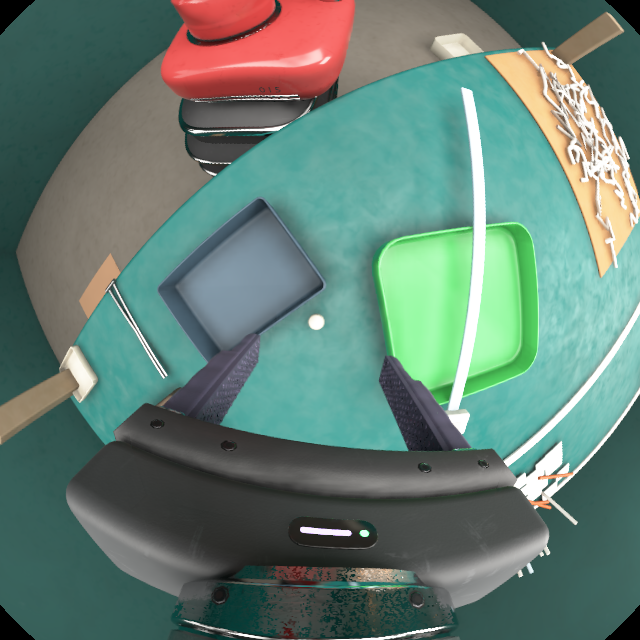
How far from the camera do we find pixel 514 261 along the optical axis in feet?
1.254

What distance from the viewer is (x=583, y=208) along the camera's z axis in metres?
0.341

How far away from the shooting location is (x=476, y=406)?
0.452 meters

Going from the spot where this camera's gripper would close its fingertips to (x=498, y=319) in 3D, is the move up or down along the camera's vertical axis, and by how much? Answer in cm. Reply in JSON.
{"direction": "up", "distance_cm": 3.3}

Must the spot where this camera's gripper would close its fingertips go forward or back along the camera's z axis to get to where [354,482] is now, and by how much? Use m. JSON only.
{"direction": "back", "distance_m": 0.147}

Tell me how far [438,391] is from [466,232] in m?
0.286

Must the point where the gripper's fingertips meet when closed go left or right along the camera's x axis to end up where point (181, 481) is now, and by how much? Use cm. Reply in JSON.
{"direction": "left", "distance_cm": 3.3}

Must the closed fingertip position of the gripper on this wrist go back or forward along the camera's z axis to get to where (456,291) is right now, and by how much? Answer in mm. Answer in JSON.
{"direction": "forward", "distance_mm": 192}

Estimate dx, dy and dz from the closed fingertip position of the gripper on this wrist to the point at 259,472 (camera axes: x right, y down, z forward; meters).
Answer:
(-0.016, 0.007, -0.149)

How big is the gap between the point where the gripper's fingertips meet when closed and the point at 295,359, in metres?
0.232

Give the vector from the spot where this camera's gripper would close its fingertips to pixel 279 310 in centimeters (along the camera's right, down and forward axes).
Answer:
(-6.6, -4.7, 20.4)

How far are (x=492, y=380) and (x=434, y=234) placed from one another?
0.286 m

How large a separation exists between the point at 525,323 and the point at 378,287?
0.324 metres

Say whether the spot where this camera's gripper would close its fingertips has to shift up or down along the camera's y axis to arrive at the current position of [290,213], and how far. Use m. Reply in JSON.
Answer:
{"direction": "up", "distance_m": 0.199}

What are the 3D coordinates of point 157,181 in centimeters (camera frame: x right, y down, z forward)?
(-84.7, -72.2, 102.5)

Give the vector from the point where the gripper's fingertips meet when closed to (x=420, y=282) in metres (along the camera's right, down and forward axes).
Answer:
(0.162, -0.093, 0.190)

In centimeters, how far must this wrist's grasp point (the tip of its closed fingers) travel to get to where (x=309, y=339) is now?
21.8

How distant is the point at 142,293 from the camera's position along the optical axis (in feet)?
1.342

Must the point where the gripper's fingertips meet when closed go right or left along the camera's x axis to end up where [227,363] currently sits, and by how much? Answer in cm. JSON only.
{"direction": "left", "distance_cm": 5.3}

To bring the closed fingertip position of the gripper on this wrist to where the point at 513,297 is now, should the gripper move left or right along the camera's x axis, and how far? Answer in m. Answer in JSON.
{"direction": "right", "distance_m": 0.370}
